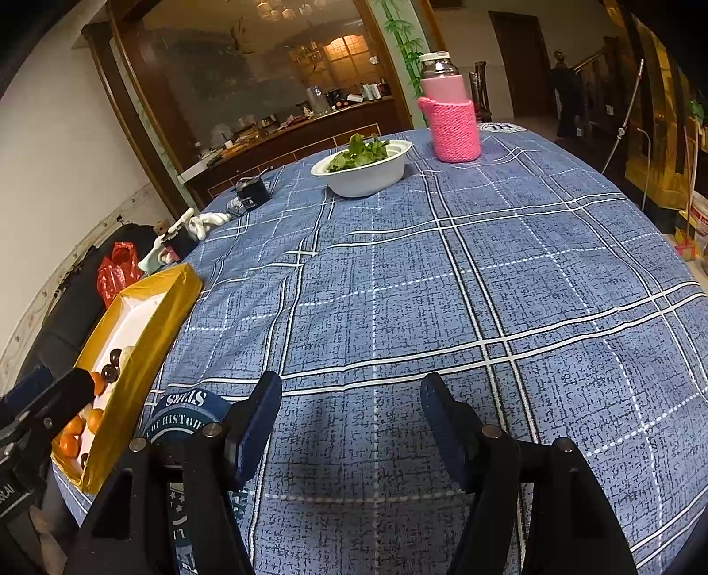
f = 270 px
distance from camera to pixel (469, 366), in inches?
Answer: approximately 5.8 in
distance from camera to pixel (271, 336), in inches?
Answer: approximately 8.5 in
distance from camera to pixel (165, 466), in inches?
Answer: approximately 2.1 in
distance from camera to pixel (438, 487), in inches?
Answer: approximately 4.1 in
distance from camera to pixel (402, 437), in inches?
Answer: approximately 5.2 in
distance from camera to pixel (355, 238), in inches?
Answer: approximately 11.1 in
